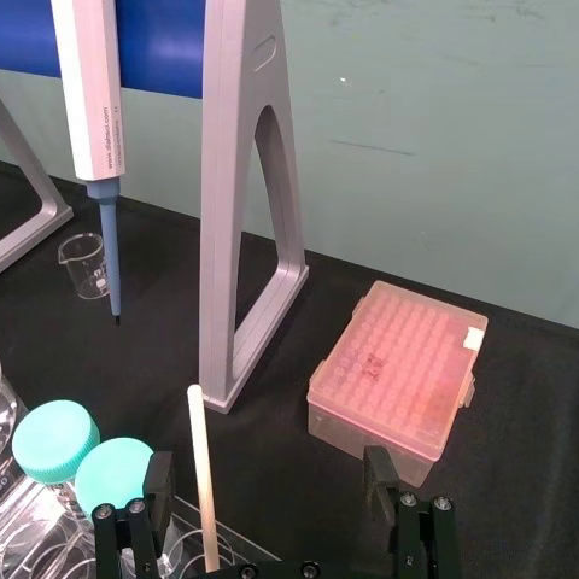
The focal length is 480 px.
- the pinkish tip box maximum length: 12.3 cm
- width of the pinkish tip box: 8.2 cm
